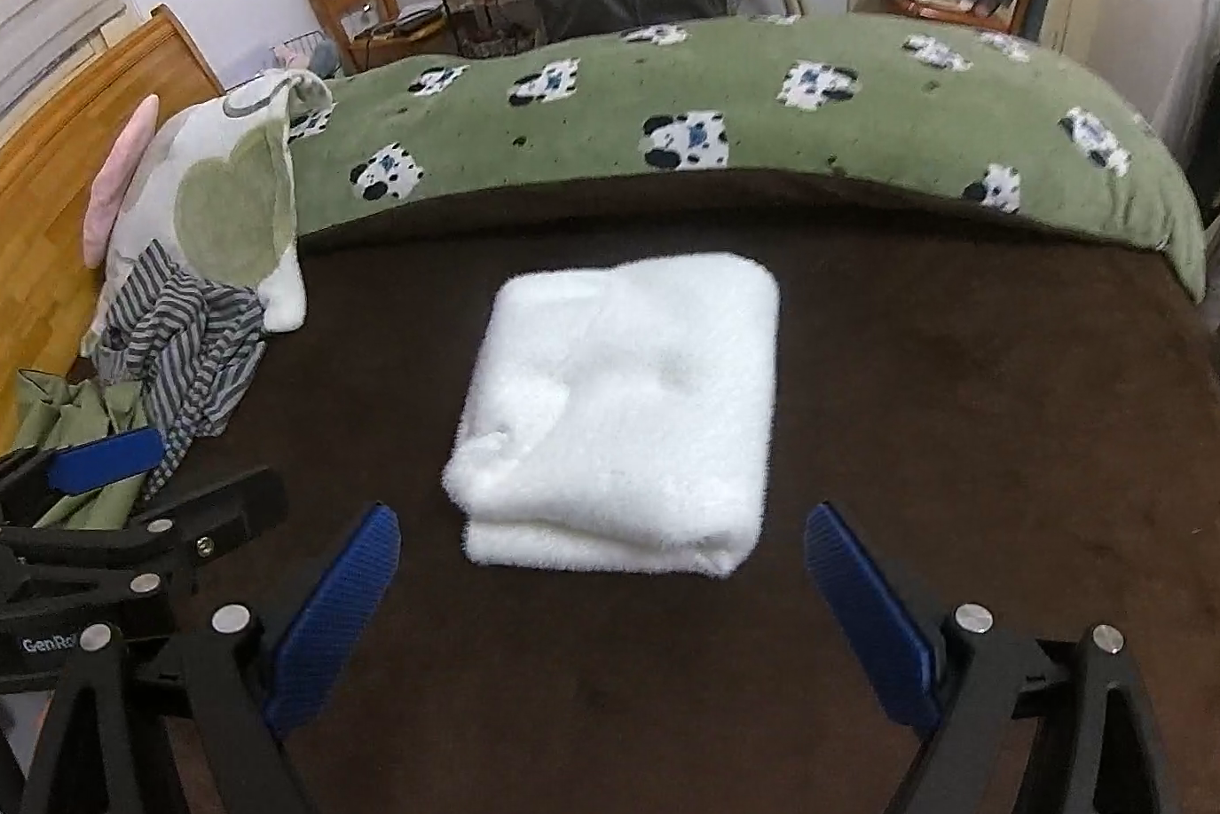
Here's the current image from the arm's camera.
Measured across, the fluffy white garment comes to 23.7 centimeters.
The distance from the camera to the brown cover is 41.1 centimeters.
